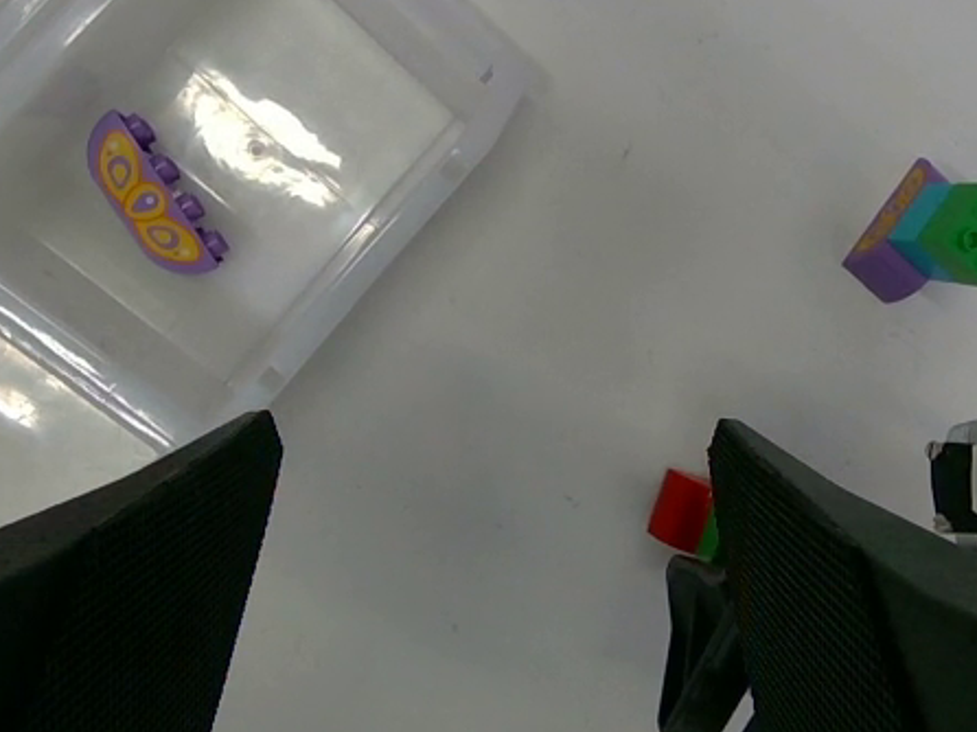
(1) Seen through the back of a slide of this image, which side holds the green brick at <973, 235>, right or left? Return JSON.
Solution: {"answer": "left"}
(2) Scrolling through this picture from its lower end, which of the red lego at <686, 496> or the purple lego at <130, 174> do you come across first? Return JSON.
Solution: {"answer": "the red lego"}
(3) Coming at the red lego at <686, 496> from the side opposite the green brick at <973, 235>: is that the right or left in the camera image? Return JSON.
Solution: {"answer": "left"}
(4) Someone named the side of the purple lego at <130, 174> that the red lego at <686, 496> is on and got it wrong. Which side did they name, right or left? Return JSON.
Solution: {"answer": "left"}
